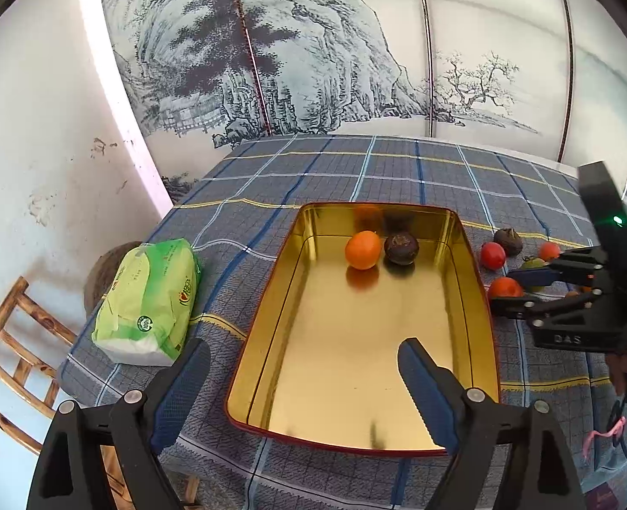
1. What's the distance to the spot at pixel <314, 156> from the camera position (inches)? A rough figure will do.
21 in
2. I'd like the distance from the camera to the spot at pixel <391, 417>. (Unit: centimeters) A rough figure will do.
16 cm
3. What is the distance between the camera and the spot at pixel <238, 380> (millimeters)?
155 mm
